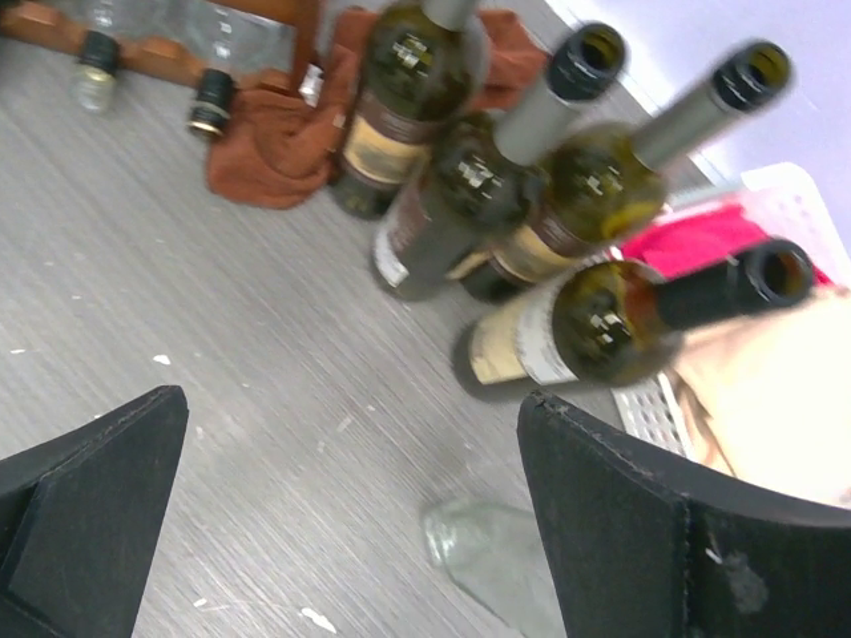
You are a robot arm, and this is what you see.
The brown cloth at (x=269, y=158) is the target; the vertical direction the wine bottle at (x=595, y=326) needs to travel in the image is up.
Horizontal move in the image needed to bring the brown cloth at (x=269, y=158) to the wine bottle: right.
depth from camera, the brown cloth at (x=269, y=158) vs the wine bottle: farther
